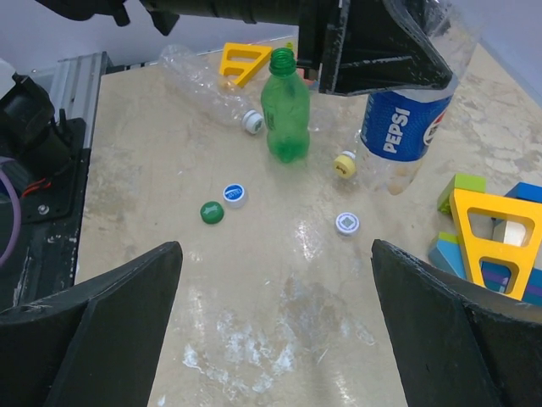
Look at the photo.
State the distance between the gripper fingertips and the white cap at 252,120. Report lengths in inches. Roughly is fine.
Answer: 15 in
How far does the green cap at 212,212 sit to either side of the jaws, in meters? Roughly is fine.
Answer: 0.08 m to the left
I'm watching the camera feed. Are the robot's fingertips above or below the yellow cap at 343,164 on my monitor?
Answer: below
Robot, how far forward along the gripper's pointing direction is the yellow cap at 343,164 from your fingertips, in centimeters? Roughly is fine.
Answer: 23 cm
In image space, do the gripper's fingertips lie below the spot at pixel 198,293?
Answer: no
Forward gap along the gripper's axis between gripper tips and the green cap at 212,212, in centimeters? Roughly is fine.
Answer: 19 cm
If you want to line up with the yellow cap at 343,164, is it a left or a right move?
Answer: right
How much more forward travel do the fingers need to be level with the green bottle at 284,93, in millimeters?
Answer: 268 mm
